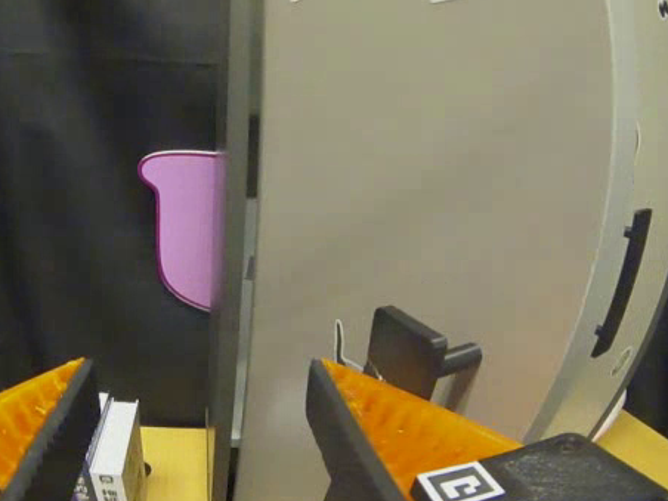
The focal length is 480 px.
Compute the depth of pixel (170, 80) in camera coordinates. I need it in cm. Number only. 55.5
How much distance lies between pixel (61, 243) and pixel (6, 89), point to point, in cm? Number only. 26.2
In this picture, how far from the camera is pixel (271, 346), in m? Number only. 0.325
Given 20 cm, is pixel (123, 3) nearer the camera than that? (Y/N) N
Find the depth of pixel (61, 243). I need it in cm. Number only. 59.0
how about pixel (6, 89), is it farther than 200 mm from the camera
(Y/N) Y
